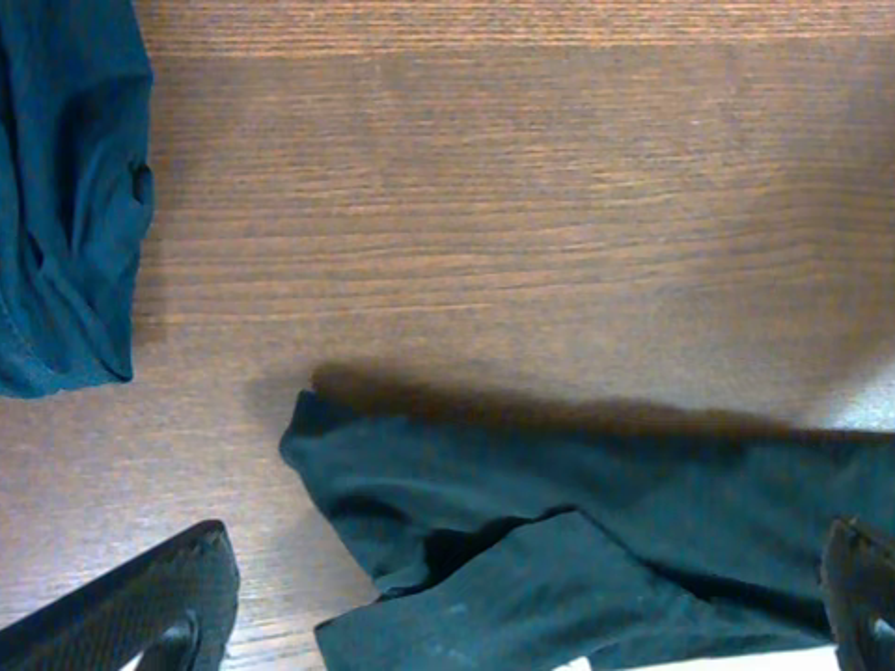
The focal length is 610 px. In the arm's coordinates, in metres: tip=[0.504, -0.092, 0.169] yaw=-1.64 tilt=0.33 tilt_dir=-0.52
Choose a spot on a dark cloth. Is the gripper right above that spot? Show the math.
Dark cloth: pixel (43, 189)
Spot straight below the gripper: (473, 349)
Offset right in the picture: about -0.147 m
Offset up in the picture: about 0.065 m
Picture right, in the arm's axes = (cos(yaw), sin(yaw)) = (cos(-1.64), sin(-1.64)) = (-0.069, -0.998)
Picture up, in the arm's axes = (-sin(yaw), cos(yaw)) = (0.998, -0.069)
Move = offset right * picture right + offset up * picture up = -0.147 * (-0.069, -0.998) + 0.065 * (0.998, -0.069) = (0.075, 0.142) m
Target = tip + move = (0.504, -0.092) + (0.075, 0.142) = (0.579, 0.050) m
Distance to move = sqrt(0.075^2 + 0.142^2) = 0.161 m
Lined up (within 0.02 m)? 0.161 >= 0.02, so no
